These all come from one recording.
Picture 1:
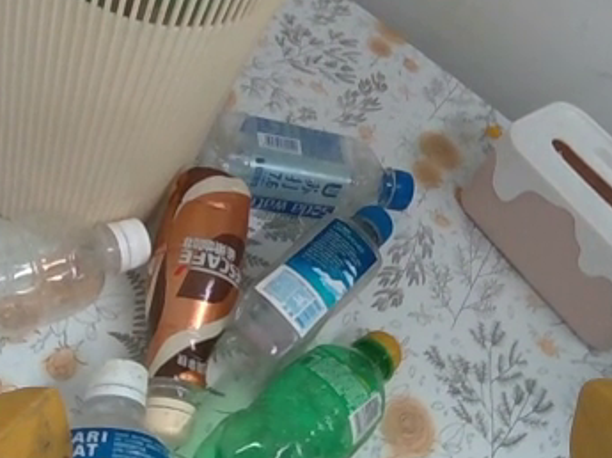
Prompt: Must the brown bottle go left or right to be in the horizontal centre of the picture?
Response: right

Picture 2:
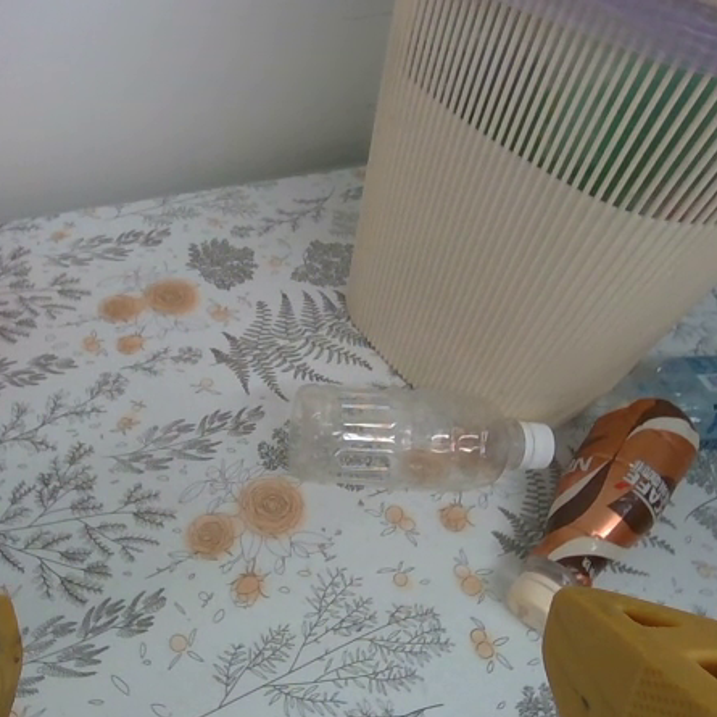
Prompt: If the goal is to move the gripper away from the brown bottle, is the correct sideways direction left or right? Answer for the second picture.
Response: left

